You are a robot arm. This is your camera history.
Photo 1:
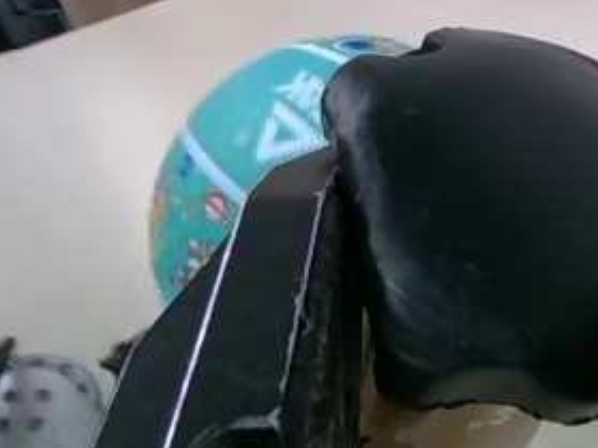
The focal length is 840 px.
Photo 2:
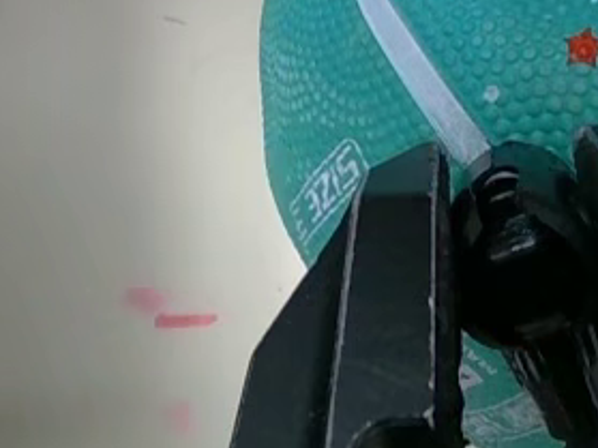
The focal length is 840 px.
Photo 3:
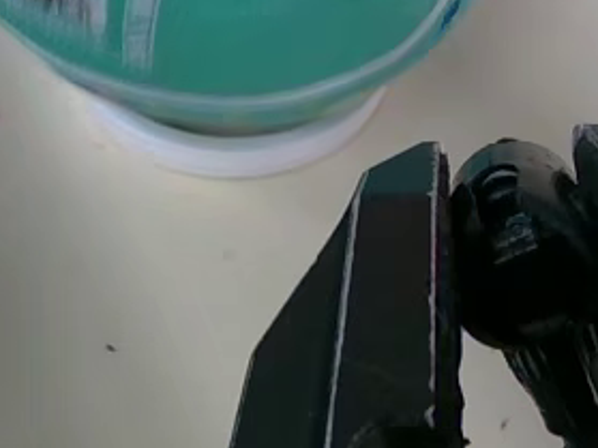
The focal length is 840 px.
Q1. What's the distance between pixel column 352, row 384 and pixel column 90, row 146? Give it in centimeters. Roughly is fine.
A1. 24

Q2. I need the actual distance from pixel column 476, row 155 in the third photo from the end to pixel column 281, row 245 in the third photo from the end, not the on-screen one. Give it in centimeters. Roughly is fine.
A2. 2

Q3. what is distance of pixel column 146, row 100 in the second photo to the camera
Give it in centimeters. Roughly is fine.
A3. 26

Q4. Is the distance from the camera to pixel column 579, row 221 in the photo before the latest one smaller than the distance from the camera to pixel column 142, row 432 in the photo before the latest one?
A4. yes

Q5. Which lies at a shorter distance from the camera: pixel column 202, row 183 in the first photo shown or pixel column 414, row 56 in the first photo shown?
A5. pixel column 414, row 56 in the first photo shown

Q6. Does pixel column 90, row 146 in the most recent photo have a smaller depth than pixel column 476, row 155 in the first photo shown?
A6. no

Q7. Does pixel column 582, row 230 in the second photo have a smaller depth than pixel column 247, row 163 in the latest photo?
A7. yes

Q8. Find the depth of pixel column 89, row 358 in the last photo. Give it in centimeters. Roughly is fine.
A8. 25

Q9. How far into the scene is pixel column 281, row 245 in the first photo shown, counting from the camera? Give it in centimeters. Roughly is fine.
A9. 7

